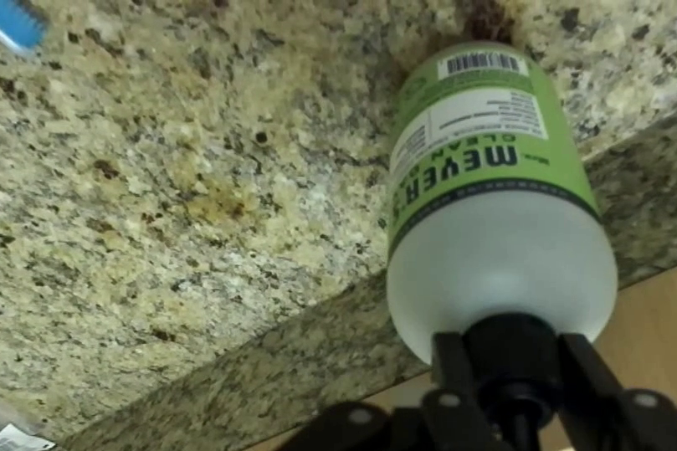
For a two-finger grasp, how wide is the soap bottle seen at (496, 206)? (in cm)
5.9 cm
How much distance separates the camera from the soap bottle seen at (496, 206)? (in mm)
163 mm
